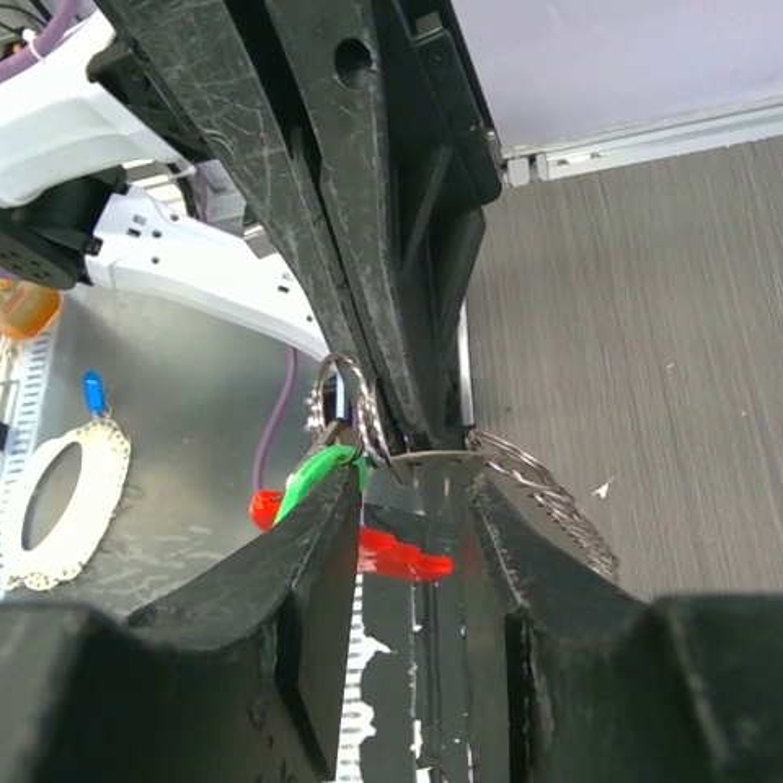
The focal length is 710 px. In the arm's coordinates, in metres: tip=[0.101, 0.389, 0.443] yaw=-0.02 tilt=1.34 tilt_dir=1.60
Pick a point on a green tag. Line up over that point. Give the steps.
Green tag: pixel (335, 455)
Going straight down, the gripper lands at: (406, 485)
Offset right in the image ≈ -0.013 m
Offset up in the image ≈ 0.005 m
Image right, in the arm's axes = (cos(yaw), sin(yaw)) = (cos(-0.02), sin(-0.02)) = (1.000, -0.020)
Image up, in the arm's axes = (-sin(yaw), cos(yaw)) = (0.020, 1.000)
Move = offset right × image right + offset up × image up = -0.013 × (1.000, -0.020) + 0.005 × (0.020, 1.000) = (-0.013, 0.005) m
New position = tip + move = (0.101, 0.389) + (-0.013, 0.005) = (0.088, 0.394) m
Distance to move = √((-0.013)² + 0.005²) = 0.014 m
Lined up before the move (within 0.02 m)? 0.014 < 0.02, so yes
